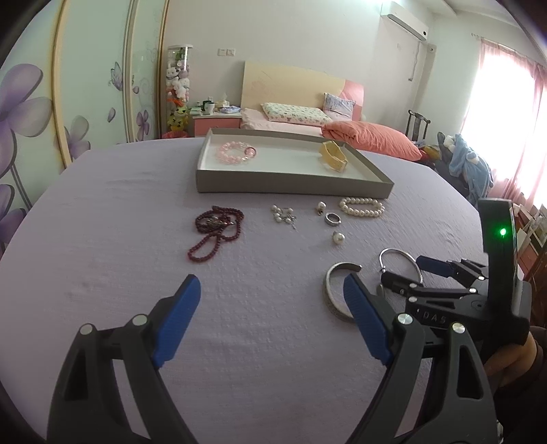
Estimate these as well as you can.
From the camera's viewpoint, the farther of point (317, 93) and point (143, 139) is point (317, 93).
Point (198, 341) and point (111, 204) are 23.0 centimetres apart.
Relative to the camera, point (373, 82) sits at a depth of 207.9 centimetres.
